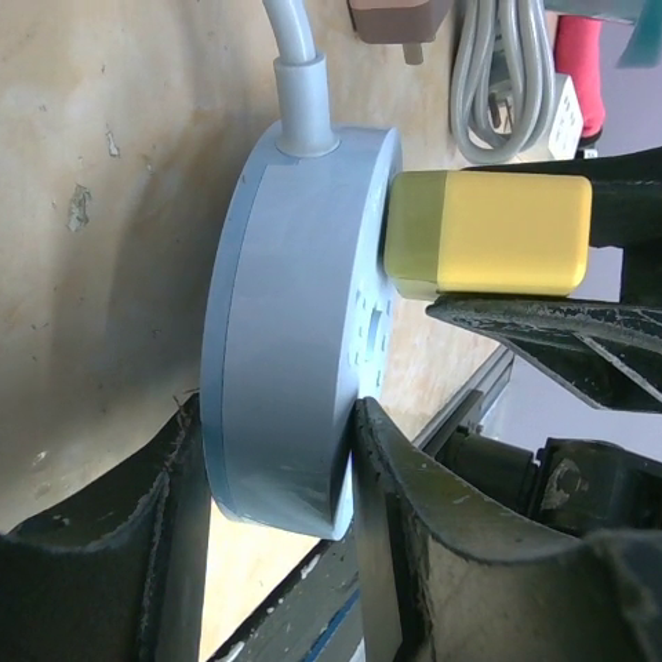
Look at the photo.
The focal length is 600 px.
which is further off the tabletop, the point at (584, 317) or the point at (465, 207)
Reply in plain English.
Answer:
It's the point at (584, 317).
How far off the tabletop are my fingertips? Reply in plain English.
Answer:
The tips are 3.0 cm up.
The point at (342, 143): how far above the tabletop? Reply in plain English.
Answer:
Its height is 3.6 cm.
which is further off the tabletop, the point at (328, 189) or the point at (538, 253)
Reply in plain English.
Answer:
The point at (538, 253) is higher.
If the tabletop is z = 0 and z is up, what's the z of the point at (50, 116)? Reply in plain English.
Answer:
Its height is 0.0 cm.
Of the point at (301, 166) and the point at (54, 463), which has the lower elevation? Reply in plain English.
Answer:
It's the point at (54, 463).
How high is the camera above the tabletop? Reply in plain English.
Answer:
The camera is at 9.5 cm.
